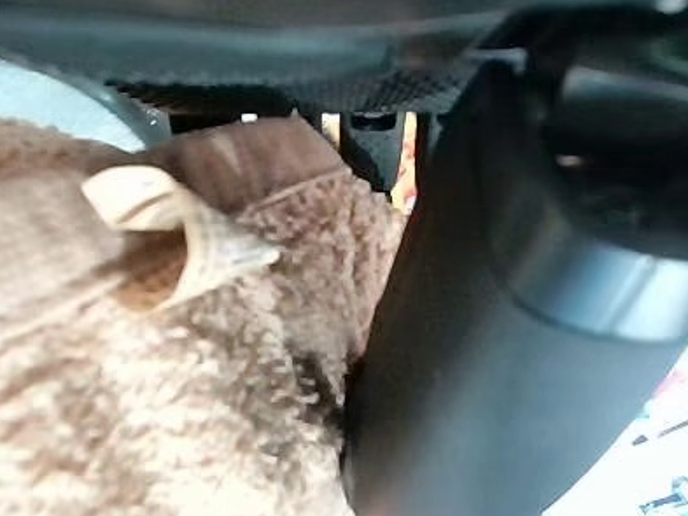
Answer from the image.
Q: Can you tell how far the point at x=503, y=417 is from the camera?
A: 6.8 centimetres or so.
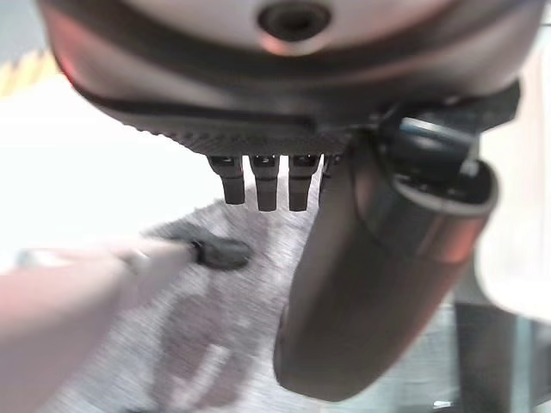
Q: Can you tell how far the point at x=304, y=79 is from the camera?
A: 4.6 centimetres or so.
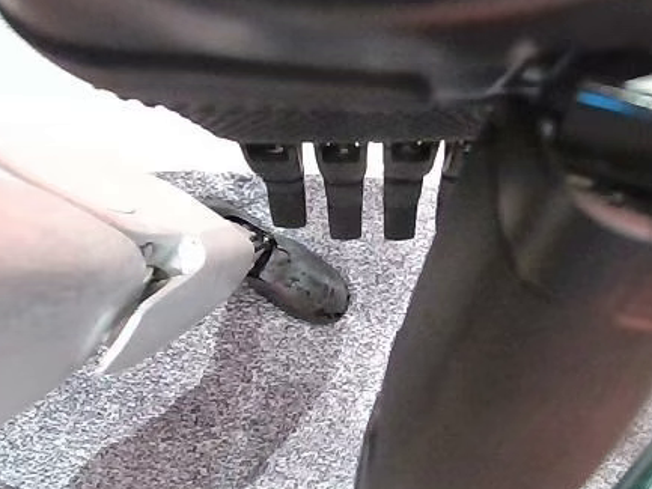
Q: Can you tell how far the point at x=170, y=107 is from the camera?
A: 7.1 centimetres or so.
